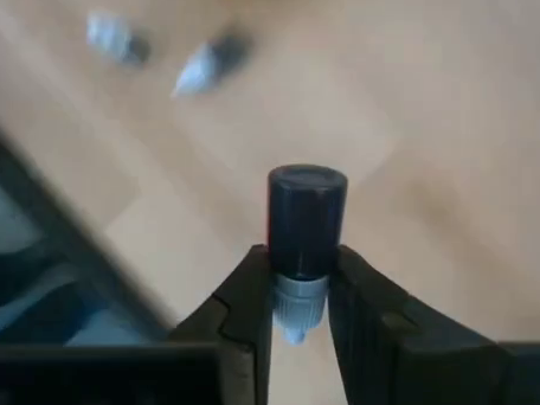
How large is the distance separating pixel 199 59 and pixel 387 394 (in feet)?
0.685

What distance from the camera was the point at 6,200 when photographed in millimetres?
266

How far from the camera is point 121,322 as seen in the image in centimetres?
26.6

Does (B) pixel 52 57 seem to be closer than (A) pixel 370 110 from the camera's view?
No

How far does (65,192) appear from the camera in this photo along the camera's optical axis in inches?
10.31

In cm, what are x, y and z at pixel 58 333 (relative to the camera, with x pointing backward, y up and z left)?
(-27.9, -9.5, 15.4)

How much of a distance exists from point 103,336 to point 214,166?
0.148 meters

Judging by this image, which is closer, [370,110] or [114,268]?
[370,110]

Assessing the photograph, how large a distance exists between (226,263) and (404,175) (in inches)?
4.92

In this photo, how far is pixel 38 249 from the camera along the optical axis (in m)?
0.270

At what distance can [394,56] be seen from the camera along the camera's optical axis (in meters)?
0.222

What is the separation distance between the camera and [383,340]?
66mm

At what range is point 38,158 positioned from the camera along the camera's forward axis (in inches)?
10.29

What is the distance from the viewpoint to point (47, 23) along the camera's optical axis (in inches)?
9.71

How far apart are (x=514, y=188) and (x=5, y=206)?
0.332 meters

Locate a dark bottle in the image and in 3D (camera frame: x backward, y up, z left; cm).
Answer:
(306,224), at (-8.9, -0.5, -0.8)

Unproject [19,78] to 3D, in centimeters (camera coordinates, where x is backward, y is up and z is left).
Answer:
(-25.5, 8.3, 16.8)

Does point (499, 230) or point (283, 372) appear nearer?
point (499, 230)
